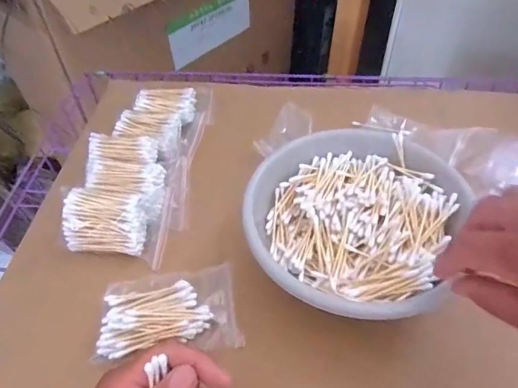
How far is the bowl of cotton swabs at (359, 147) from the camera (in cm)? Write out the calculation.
Edge pixels: (242, 200), (474, 200)
Real size ≈ 21.0 cm
Size in pixels = 474 - 242 = 232 px
Focal length ≈ 400 px
Depth = focal length × real size / size in pixels = 400 × 21.0 / 232 = 36.2 cm
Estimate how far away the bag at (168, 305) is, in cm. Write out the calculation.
Edge pixels: (93, 356), (244, 337)
Real size ≈ 13.0 cm
Size in pixels = √((244 - 93)² + (356 - 337)²) = 152 px
Depth = focal length × real size / size in pixels = 400 × 13.0 / 152 = 34.2 cm
